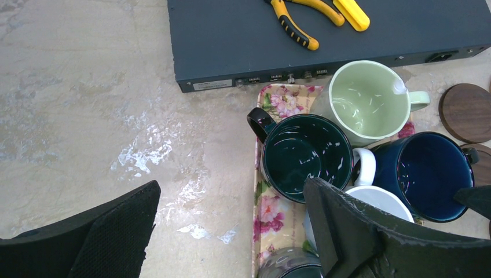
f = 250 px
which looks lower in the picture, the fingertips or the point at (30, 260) The point at (30, 260).
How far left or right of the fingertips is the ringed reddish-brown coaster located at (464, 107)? Right: 31.8 centimetres.
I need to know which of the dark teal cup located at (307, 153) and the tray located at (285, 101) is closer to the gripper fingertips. The dark teal cup.
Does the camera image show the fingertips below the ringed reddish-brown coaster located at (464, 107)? Yes.
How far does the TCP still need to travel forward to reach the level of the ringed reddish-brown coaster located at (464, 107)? 19.4 centimetres.
